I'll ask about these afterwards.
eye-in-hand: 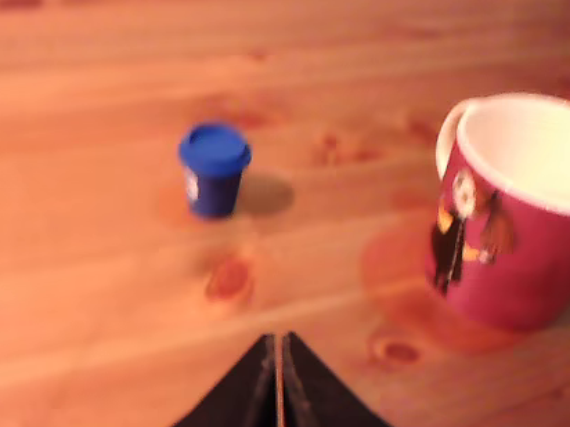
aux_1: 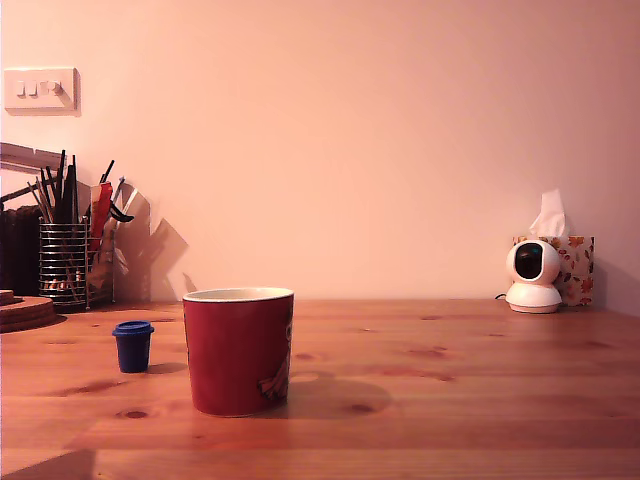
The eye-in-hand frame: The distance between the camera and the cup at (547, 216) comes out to 24.5 centimetres.
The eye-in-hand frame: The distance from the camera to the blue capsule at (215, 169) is 30.0 centimetres.
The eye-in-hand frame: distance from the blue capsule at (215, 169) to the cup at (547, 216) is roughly 14.6 centimetres
